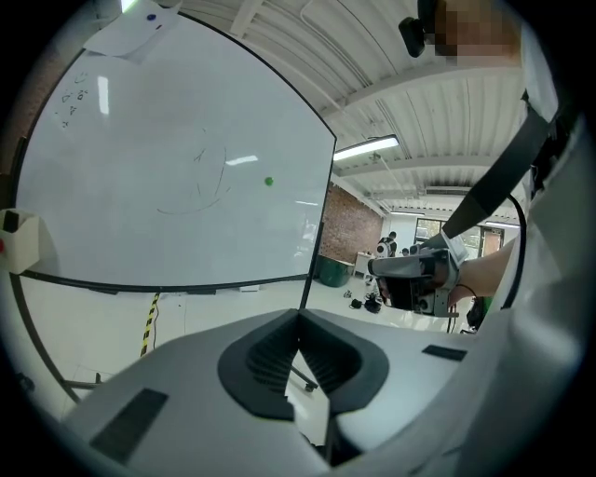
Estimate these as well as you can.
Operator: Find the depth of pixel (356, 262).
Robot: 17.3 feet.
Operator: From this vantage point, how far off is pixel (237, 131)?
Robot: 1.2 feet.
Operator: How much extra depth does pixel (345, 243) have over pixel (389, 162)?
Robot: 6.0 feet.
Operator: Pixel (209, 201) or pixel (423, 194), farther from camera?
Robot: Pixel (423, 194).
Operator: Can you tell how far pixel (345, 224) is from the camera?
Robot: 14.5 feet.
